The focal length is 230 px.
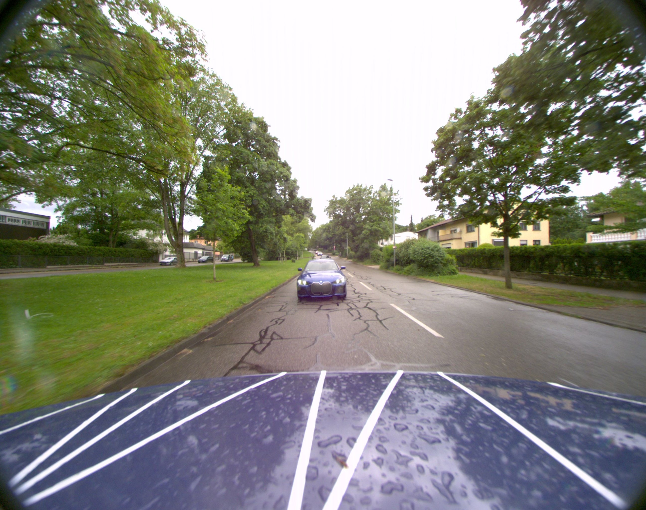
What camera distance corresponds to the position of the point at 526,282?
12.1 metres

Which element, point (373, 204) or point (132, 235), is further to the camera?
point (132, 235)

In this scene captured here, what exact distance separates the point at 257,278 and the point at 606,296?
624 inches

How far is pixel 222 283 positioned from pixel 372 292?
7949 mm

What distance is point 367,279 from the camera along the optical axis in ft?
49.5

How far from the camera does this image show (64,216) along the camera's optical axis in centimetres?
2804

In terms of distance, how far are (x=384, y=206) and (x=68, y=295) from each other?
32.4 metres

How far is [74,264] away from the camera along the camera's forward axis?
82.5 feet

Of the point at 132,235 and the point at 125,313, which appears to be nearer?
the point at 125,313

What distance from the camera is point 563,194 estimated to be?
8943 mm

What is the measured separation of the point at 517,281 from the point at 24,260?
38.9 metres

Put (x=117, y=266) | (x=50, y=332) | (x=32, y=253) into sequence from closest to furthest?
(x=50, y=332) → (x=32, y=253) → (x=117, y=266)

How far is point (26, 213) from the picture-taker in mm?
25540

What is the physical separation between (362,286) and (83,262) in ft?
109

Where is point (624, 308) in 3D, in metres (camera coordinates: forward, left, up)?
(6.74, -8.92, -1.50)

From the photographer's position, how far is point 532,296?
28.2 feet

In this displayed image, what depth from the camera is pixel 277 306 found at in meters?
7.95

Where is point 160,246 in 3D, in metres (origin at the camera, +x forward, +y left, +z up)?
(38.37, 27.77, 1.90)

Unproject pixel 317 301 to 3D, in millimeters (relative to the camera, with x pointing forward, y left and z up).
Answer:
(8486, 236, -1659)

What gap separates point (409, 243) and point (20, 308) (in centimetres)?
2027

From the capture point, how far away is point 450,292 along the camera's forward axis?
10.2 m

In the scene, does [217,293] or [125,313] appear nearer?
[125,313]

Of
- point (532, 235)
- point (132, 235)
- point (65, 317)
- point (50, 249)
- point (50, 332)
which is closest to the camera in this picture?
point (50, 332)
